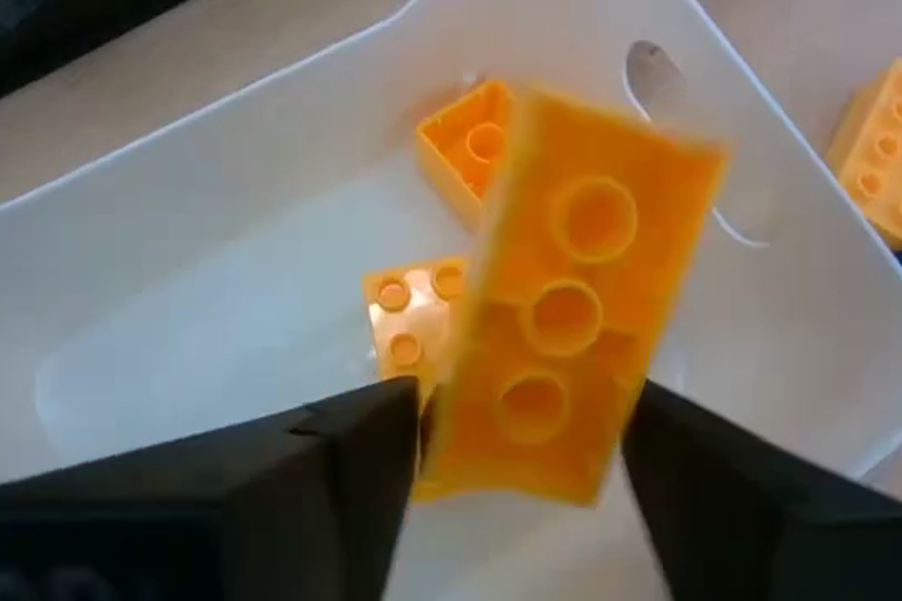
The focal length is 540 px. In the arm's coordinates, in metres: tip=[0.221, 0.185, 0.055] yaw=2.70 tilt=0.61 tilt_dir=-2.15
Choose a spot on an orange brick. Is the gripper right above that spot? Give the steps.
Orange brick: pixel (572, 326)
Going straight down, the gripper lands at: (518, 400)
Error right in the picture: about 0.004 m
Error up in the picture: about 0.010 m
Picture right, in the arm's axes = (cos(yaw), sin(yaw)) = (cos(2.70), sin(2.70)) = (-0.904, 0.427)
Picture up, in the arm's axes = (-sin(yaw), cos(yaw)) = (-0.427, -0.904)
Move = error right * picture right + error up * picture up = 0.004 * (-0.904, 0.427) + 0.010 * (-0.427, -0.904) = (-0.008, -0.007) m
Goal = tip + move = (0.221, 0.185) + (-0.008, -0.007) = (0.213, 0.178) m
Distance to move = sqrt((-0.008)^2 + (-0.007)^2) = 0.011 m
Lined up (within 0.02 m)? 0.011 < 0.02, so yes
